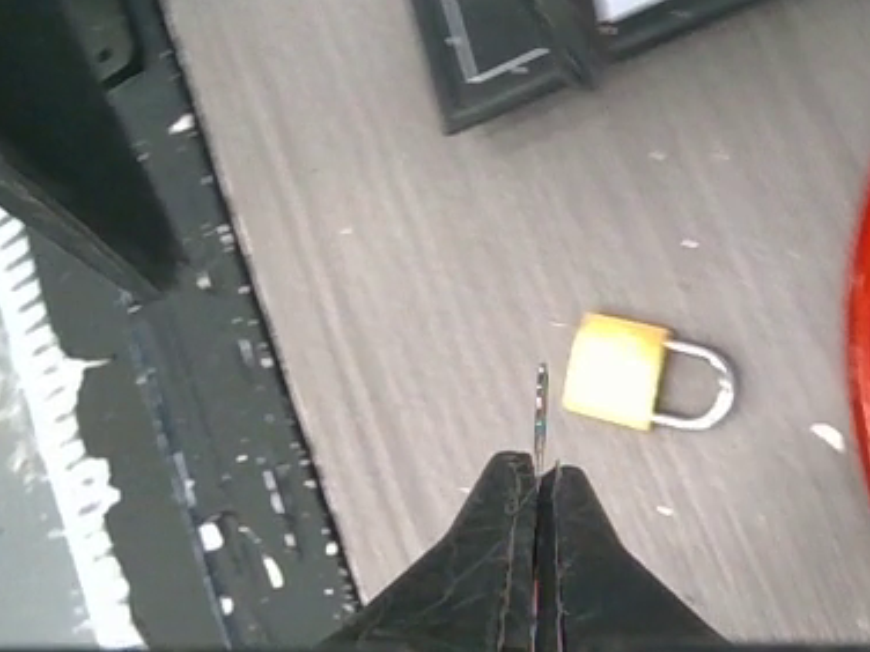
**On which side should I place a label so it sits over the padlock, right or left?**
Right.

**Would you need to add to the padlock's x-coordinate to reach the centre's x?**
No.

